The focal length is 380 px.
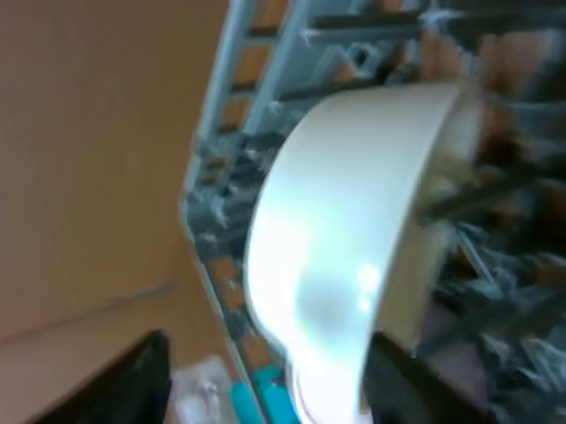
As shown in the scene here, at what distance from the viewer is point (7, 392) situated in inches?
41.72

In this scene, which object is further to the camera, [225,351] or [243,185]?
[225,351]

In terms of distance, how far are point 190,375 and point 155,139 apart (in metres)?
0.625

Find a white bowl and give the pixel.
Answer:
(353,224)

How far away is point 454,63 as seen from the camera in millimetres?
220

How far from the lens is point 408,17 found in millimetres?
187

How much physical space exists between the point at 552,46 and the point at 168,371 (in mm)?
206

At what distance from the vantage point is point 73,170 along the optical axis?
0.493m

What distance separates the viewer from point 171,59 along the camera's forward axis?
0.406m

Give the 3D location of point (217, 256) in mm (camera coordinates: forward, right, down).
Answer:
(449, -78, 52)

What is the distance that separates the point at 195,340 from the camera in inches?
44.05

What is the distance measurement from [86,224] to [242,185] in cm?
34.8

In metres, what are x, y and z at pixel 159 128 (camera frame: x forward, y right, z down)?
(0.496, -0.162, -0.109)

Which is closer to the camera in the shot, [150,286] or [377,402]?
[377,402]

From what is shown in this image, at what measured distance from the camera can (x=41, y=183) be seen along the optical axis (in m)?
0.485

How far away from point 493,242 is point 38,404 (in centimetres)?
131.2

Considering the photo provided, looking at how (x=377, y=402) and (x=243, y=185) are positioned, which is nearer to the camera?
(x=377, y=402)

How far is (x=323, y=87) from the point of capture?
0.966ft
